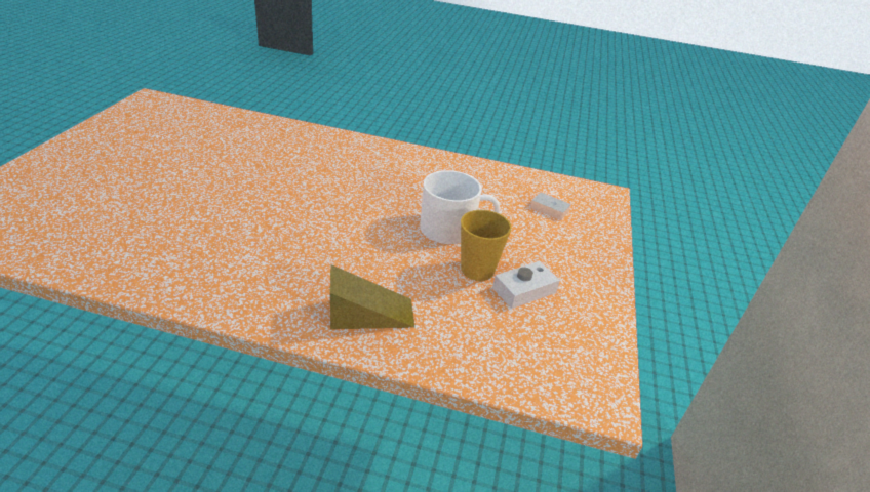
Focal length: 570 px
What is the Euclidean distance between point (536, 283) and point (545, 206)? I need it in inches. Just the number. 9.6
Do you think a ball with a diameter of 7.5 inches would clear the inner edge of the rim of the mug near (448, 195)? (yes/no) No
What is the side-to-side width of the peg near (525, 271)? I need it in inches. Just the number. 0.9
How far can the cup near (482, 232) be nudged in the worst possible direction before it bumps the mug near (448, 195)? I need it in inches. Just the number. 1.3
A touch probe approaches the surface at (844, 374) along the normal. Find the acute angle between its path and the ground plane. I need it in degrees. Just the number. 0
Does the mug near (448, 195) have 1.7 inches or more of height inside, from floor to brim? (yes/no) Yes
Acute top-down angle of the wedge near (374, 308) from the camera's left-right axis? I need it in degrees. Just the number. 7
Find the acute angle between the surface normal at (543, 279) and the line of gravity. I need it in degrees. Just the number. 1
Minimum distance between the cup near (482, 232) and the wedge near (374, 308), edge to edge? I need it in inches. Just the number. 4.1
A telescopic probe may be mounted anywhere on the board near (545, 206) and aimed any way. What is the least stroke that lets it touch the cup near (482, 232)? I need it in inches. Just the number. 7.8
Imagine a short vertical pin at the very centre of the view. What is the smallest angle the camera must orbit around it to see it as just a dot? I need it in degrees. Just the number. 53
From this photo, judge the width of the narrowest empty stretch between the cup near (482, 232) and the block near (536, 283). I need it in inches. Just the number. 0.6
